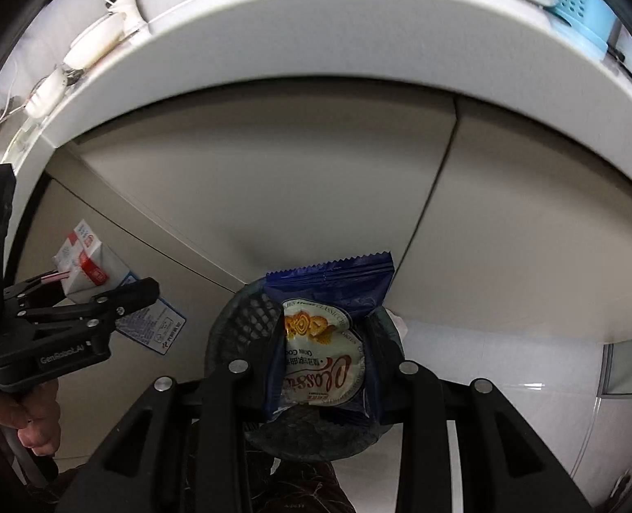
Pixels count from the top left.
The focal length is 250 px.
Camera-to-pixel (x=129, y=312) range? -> 4.1 inches
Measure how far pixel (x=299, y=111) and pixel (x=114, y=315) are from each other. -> 5.7 inches
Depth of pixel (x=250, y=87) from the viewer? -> 4.2 inches
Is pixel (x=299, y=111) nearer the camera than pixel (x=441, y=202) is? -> Yep
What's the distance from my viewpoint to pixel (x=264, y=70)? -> 3.1 inches
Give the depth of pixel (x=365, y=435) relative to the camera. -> 10.3 inches
